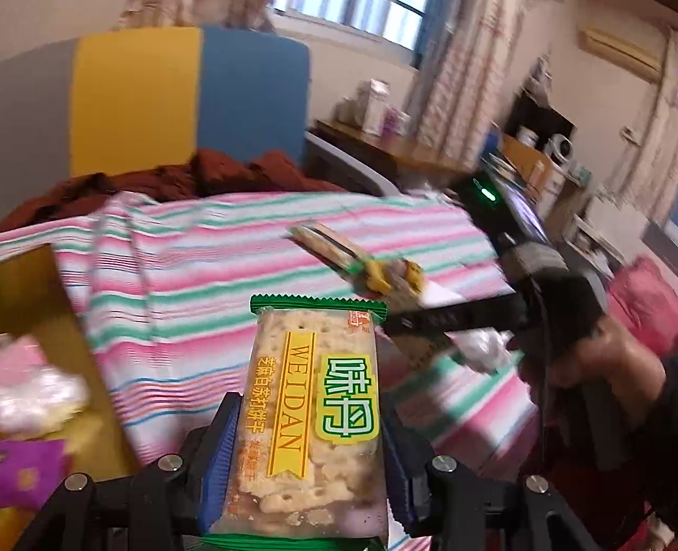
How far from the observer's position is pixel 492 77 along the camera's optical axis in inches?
50.69

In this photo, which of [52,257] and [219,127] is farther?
[219,127]

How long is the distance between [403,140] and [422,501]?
1493 millimetres

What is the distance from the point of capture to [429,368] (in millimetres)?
301

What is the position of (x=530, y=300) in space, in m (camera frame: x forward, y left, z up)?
(0.164, -0.109, -0.011)

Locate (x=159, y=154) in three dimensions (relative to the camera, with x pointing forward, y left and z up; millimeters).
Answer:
(772, 487, 353)

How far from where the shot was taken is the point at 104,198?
51.4 centimetres

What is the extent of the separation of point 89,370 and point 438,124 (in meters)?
1.657

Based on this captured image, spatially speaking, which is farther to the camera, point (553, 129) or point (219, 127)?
point (553, 129)

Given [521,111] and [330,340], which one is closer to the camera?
[330,340]

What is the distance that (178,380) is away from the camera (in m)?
0.213

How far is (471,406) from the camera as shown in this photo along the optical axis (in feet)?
0.898

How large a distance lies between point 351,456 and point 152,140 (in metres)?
0.938

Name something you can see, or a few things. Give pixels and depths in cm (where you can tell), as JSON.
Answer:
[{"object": "gold tray", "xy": [47, 281], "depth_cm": 22.7}, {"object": "purple sachet", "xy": [20, 473]}, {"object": "cracker packet", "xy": [311, 409], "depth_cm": 10.4}]

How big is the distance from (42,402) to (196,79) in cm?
90.8

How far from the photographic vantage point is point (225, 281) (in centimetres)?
32.4

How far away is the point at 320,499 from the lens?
0.079m

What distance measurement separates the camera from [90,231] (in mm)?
343
